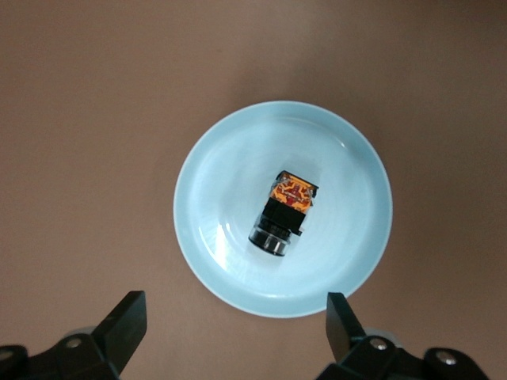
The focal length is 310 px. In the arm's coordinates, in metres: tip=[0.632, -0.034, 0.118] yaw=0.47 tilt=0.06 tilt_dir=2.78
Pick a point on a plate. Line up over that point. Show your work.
Plate: pixel (230, 237)
Going straight down, the gripper lands at: (250, 256)
Offset right in the picture ≈ -0.018 m
Offset up in the picture ≈ 0.017 m
Picture right, in the arm's axes = (cos(yaw), sin(yaw)) = (cos(0.47), sin(0.47)) = (0.892, 0.453)
Picture up, in the arm's axes = (-sin(yaw), cos(yaw)) = (-0.453, 0.892)
Move = offset right · picture right + offset up · picture up = -0.018 · (0.892, 0.453) + 0.017 · (-0.453, 0.892) = (-0.024, 0.007) m
Target = tip + move = (0.632, -0.034) + (-0.024, 0.007) = (0.608, -0.027) m
Distance to move = √((-0.024)² + 0.007²) = 0.025 m
Lined up already (within 0.02 m)? 0.025 ≥ 0.02, so no
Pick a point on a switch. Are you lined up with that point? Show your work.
Switch: pixel (285, 211)
Going straight down, the gripper lands at: (250, 256)
Offset right in the picture ≈ 0.031 m
Offset up in the picture ≈ 0.044 m
Picture right, in the arm's axes = (cos(yaw), sin(yaw)) = (cos(0.47), sin(0.47)) = (0.892, 0.453)
Picture up, in the arm's axes = (-sin(yaw), cos(yaw)) = (-0.453, 0.892)
Move = offset right · picture right + offset up · picture up = 0.031 · (0.892, 0.453) + 0.044 · (-0.453, 0.892) = (0.008, 0.053) m
Target = tip + move = (0.632, -0.034) + (0.008, 0.053) = (0.640, 0.019) m
Distance to move = √(0.008² + 0.053²) = 0.054 m
Lined up (within 0.02 m)? 0.054 ≥ 0.02, so no
